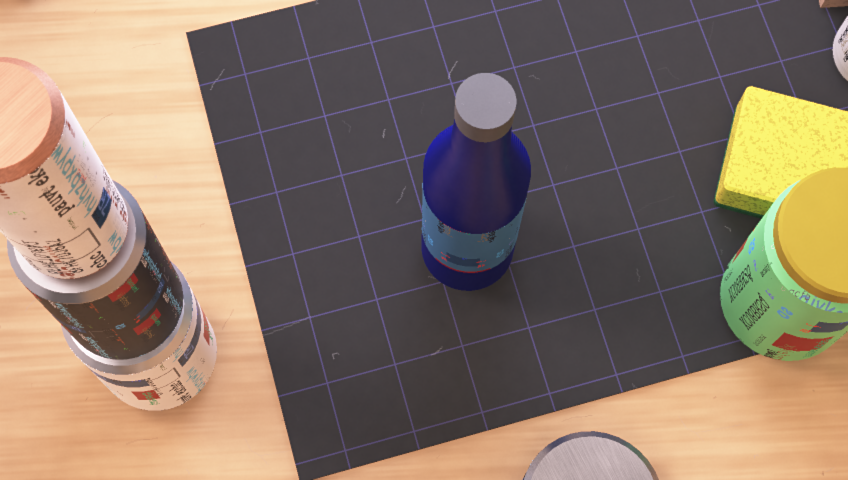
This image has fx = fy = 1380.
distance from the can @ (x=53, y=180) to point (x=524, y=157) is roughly 29.1cm
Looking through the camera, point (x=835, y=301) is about 74.9cm away.
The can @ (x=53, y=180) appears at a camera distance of 54.1cm.
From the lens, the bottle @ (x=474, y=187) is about 73.1cm away.
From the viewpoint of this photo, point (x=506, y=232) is 79.2cm away.
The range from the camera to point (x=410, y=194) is 90.4cm.
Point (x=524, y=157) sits 75.1cm from the camera.
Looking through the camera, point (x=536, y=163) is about 91.2cm away.
